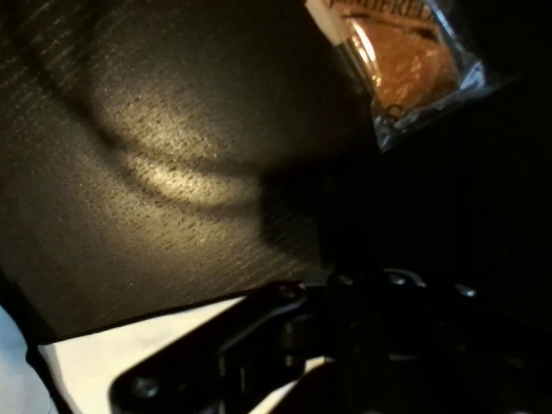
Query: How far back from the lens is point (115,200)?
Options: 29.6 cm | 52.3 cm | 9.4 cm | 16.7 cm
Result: 16.7 cm
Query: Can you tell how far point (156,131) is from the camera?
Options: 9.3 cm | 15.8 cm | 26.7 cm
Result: 15.8 cm
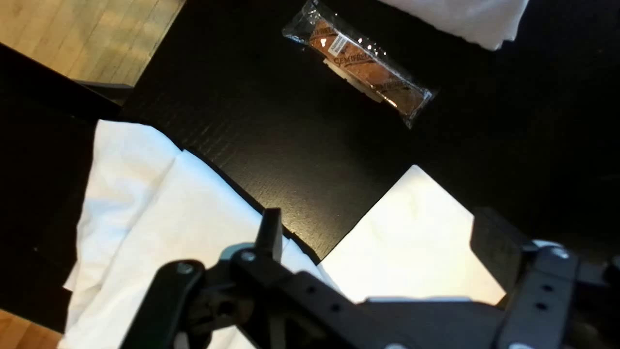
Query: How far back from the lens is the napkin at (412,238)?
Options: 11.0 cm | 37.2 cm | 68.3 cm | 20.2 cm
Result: 37.2 cm
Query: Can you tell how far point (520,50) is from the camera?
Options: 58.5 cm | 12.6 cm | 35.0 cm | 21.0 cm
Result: 35.0 cm
